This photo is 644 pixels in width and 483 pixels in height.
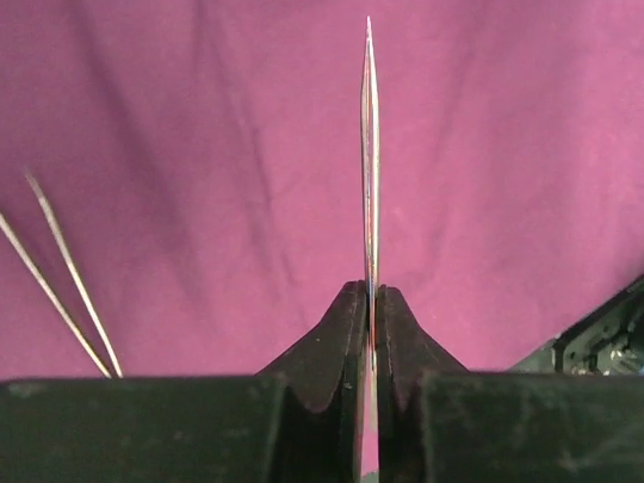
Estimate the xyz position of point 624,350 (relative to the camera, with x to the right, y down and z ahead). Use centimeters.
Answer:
(25.2, 9.1, 40.5)

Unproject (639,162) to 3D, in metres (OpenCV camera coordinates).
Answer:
(0.223, -0.055, 0.338)

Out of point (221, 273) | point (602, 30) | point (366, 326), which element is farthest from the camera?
point (602, 30)

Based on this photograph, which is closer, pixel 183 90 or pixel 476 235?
pixel 183 90

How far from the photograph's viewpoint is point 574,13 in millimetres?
255

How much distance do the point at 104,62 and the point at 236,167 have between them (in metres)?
0.056

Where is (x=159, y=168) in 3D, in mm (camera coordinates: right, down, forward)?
(-57, -26, 187)

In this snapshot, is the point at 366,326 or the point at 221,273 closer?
the point at 366,326

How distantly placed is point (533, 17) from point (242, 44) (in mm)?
150

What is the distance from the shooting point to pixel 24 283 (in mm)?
181

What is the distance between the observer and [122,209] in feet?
0.612

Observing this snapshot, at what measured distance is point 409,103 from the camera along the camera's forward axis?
0.228 metres

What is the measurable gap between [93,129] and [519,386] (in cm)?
17.0

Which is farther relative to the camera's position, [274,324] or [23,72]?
[274,324]

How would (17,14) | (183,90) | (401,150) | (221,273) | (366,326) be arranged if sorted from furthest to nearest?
(401,150) > (221,273) > (183,90) > (17,14) > (366,326)

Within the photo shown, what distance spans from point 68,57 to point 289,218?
97 mm

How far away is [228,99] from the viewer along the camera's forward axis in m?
0.189

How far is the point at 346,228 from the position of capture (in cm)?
23.7

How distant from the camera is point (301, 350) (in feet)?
0.316

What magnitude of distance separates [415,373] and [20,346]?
16.0cm

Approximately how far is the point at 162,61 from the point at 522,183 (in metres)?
0.202

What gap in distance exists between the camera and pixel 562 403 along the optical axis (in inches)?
1.25

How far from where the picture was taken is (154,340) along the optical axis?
212 mm
